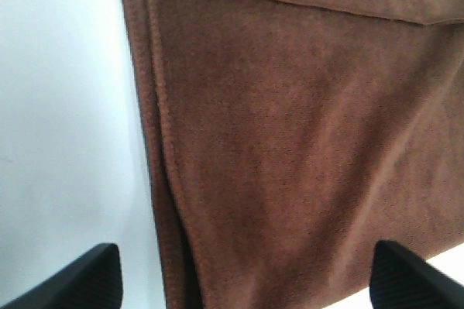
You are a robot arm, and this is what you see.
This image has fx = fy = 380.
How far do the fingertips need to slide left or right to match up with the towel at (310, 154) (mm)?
38 millimeters right
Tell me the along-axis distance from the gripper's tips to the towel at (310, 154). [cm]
10.5 centimeters
